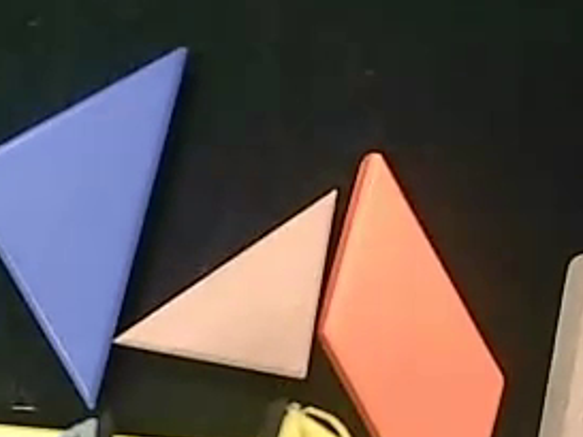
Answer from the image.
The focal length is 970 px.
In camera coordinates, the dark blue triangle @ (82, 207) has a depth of 16.7 cm.
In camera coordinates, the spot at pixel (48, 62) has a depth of 17.6 cm.
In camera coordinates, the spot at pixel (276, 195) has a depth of 18.2 cm.
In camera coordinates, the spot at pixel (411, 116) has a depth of 18.9 cm.
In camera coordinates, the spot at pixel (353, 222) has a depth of 17.9 cm.
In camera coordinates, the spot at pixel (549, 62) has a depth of 19.7 cm.
